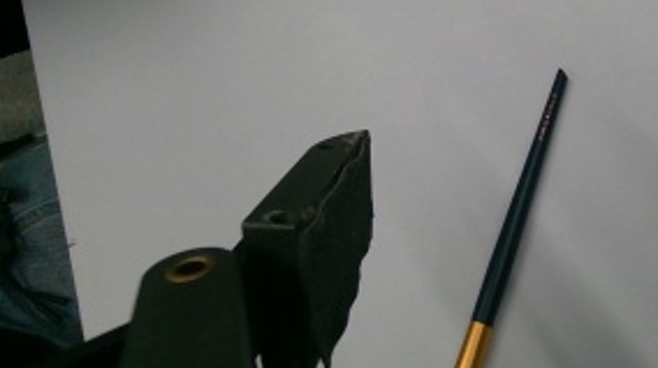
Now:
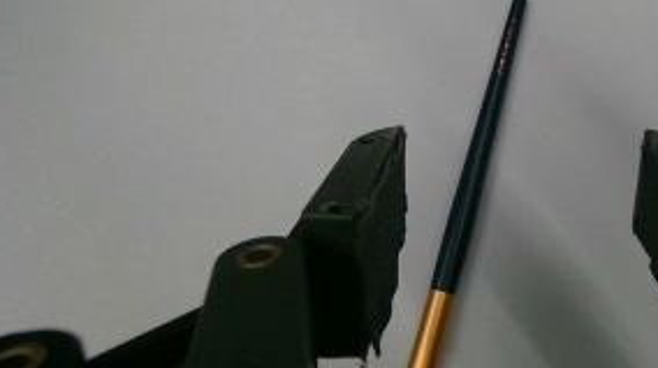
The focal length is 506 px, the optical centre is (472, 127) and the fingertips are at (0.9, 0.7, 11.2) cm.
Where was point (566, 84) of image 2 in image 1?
[609, 146]
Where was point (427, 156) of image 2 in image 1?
[469, 212]
